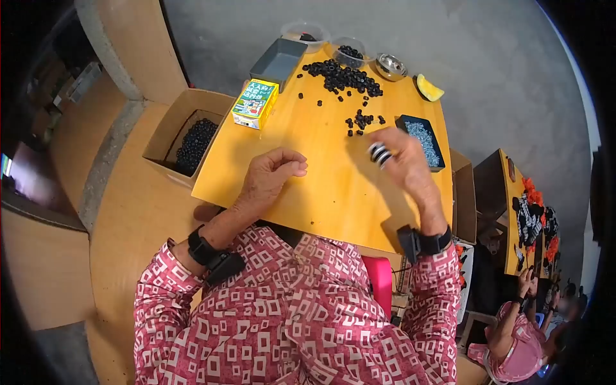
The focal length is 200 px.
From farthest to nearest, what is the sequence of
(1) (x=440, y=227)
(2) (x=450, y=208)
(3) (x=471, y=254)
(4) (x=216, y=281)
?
(3) (x=471, y=254) > (2) (x=450, y=208) > (4) (x=216, y=281) > (1) (x=440, y=227)

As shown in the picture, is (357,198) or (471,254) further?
(471,254)

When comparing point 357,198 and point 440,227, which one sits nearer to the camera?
point 440,227

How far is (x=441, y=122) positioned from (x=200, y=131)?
1.008 metres

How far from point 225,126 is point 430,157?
0.487 meters

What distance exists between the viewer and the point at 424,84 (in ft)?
1.616

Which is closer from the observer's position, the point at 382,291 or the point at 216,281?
the point at 216,281

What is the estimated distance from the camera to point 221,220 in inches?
10.47

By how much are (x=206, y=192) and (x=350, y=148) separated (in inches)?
11.77

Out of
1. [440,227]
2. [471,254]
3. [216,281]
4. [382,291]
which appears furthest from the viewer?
[471,254]

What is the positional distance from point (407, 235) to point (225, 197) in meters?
0.324

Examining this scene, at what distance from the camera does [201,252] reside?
9.98 inches

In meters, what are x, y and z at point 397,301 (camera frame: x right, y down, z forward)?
(0.332, 0.376, 0.573)

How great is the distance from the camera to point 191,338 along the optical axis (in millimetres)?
153

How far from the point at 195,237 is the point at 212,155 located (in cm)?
16.7

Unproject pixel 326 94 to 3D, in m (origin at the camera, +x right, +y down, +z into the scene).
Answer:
(0.053, -0.244, 0.435)

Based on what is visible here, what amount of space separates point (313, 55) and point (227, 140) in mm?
372

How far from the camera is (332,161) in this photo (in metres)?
0.388

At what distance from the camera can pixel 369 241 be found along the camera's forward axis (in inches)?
14.00

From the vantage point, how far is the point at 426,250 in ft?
0.913

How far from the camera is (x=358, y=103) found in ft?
1.455

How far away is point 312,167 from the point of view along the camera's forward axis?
0.379 m

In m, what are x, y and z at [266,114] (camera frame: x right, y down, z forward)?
(-0.078, -0.169, 0.385)
